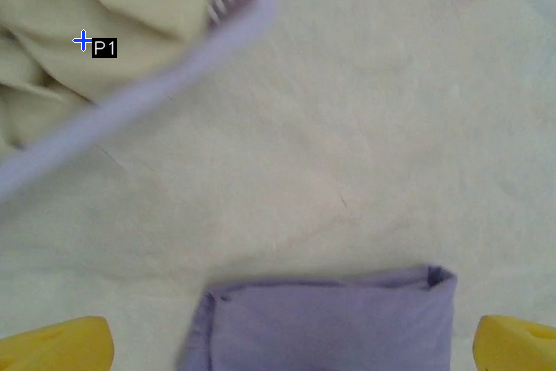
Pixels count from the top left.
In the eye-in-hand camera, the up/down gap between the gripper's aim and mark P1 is 0.065 m up.
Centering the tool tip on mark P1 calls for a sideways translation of 0.092 m left.
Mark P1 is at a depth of 0.159 m.
